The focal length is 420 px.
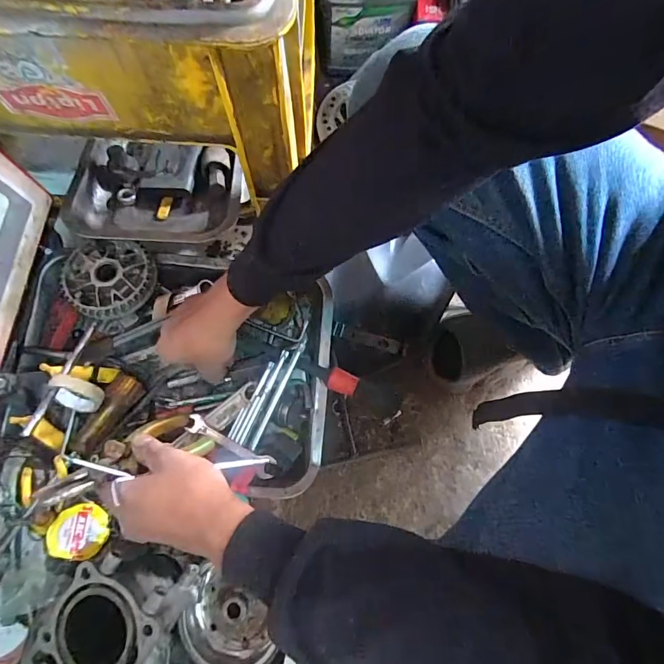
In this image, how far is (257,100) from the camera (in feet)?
1.16

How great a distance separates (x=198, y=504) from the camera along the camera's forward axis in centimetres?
29.7

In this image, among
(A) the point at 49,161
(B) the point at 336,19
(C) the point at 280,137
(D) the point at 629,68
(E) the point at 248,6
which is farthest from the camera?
(B) the point at 336,19

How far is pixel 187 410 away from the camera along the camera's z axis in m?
0.47

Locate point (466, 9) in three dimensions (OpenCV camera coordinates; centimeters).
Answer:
(7.3, -17.6, 22.7)

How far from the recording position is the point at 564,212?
1.097 feet

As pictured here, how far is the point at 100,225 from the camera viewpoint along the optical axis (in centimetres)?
47.8

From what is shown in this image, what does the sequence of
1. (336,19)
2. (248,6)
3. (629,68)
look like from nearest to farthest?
(629,68), (248,6), (336,19)

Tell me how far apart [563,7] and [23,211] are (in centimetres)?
48.0

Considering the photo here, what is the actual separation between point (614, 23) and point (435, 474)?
1.730 ft

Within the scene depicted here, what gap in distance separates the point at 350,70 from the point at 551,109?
0.60 meters

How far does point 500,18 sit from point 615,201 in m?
0.20

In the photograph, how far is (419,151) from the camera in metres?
0.25

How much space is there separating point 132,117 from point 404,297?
1.258ft

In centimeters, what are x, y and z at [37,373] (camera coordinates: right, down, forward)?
(-29.8, 4.2, 42.0)

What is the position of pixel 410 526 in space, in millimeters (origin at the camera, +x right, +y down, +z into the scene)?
(108, 266, 569)

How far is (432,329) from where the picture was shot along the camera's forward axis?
0.59m

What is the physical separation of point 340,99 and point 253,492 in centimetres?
62.9

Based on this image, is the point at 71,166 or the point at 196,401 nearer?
the point at 196,401

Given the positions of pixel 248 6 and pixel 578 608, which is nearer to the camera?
pixel 578 608

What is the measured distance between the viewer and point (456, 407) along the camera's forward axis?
0.60 metres

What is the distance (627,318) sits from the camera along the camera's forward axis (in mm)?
343
